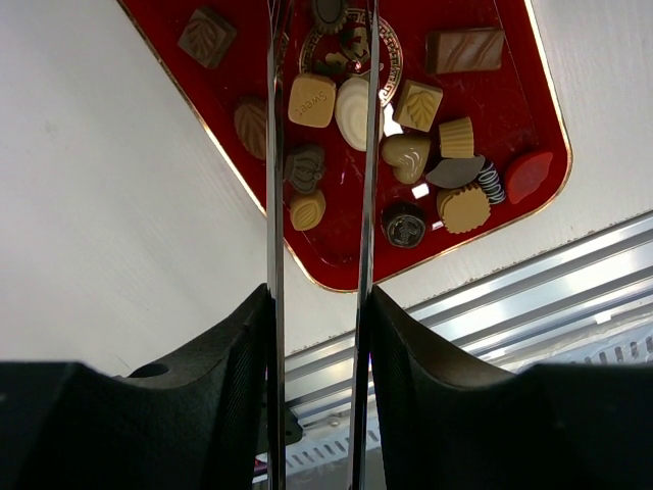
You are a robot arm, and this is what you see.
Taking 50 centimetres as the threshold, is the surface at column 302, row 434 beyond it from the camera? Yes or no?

No.

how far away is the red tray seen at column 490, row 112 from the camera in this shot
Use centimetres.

22.3

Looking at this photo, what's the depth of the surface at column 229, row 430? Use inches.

2.9

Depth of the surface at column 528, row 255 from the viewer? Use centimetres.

27.0

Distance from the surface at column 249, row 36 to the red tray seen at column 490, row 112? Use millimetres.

138

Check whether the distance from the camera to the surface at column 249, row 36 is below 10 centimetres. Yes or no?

No.

